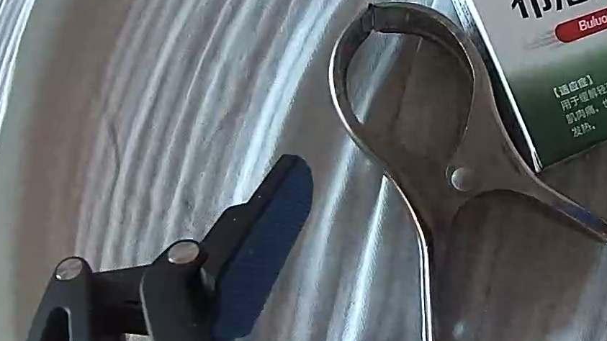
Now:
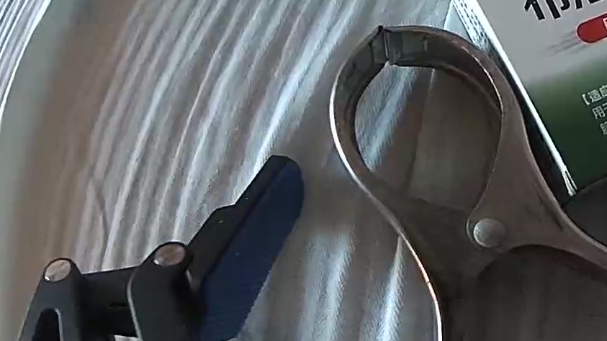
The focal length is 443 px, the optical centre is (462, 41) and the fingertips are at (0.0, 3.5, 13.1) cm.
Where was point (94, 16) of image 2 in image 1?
out of view
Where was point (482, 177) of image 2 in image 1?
[456, 132]
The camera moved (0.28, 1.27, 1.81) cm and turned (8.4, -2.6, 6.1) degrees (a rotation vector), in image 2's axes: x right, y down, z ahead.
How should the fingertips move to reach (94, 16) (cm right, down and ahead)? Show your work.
In image 1: out of view, so can't triangulate
Depth by eye ≈ 13.8 cm
Right of the camera ≈ -15.4 cm
Down from the camera ≈ -1.1 cm
Offset = (right, down, depth) - fingertips = (-15.4, -1.1, 13.8) - (0.0, 3.5, 13.1) = (-15.4, -4.6, 0.7) cm
Would the fingertips close on that exact spot? no
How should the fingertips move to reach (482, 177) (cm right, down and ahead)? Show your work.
In image 1: (456, 132)
Lens distortion: too large to triangulate
Depth by eye ≈ 11.3 cm
Right of the camera = (x - centre x) · depth / focal length = (482 - 462) · 11.3 / 443 = 0.5 cm
Down from the camera = (y - centre y) · depth / focal length = (177 - 41) · 11.3 / 443 = 3.5 cm
Offset = (right, down, depth) - fingertips = (0.5, 3.5, 11.3) - (0.0, 3.5, 13.1) = (0.5, 0.0, -1.8) cm
Would the fingertips close on that exact spot? yes
